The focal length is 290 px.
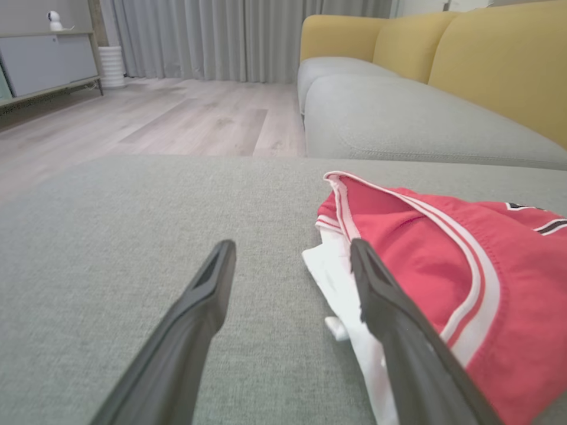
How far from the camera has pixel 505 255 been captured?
0.156 metres

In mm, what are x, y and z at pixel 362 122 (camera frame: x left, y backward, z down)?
(-185, -679, -210)

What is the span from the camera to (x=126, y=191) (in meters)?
0.317

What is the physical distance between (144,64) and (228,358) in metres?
4.018

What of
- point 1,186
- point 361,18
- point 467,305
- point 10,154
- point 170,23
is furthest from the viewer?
point 170,23

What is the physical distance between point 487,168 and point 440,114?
0.410 meters

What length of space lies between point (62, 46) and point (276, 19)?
203.2 cm

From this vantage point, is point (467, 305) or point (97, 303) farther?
point (97, 303)

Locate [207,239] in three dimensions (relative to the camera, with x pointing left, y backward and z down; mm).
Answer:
(62, -238, 23)

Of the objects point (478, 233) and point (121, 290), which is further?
point (121, 290)

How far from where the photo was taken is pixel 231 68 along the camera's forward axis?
337.7cm

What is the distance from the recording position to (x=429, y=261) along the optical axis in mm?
171

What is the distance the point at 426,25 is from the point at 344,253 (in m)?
1.804

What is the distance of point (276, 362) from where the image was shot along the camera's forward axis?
0.154 meters

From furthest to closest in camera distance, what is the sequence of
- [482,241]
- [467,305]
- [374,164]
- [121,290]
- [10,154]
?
[10,154], [374,164], [121,290], [482,241], [467,305]

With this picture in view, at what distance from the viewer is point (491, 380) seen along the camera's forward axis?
12.4 centimetres

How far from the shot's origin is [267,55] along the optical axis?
3297 millimetres

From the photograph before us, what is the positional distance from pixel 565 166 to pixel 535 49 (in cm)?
44.3

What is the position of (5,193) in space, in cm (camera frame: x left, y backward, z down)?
(100.2, -103.2, -7.0)

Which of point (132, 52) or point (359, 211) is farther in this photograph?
point (132, 52)

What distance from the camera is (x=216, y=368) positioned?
0.151 meters

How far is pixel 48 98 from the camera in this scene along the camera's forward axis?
7.657ft

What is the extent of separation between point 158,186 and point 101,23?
3216mm
